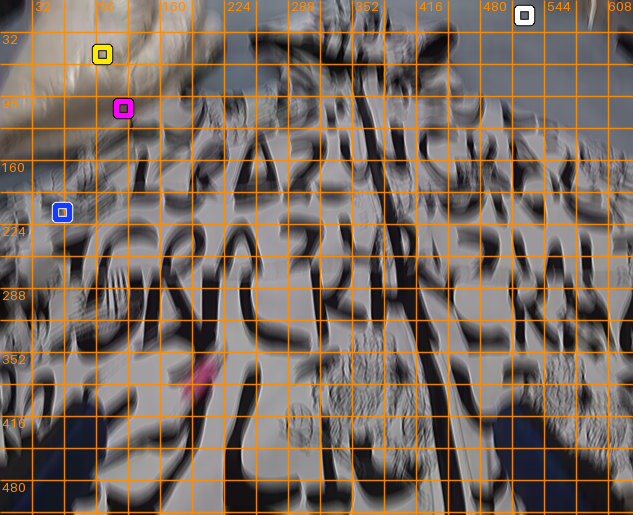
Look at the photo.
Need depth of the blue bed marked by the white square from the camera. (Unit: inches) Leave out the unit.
32.2
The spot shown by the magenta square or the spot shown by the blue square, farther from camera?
spot shown by the magenta square
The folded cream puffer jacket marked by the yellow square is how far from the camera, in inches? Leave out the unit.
18.6
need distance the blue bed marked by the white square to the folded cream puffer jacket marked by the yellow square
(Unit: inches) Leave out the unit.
32.2
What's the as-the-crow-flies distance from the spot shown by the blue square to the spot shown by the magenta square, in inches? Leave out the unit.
6.1
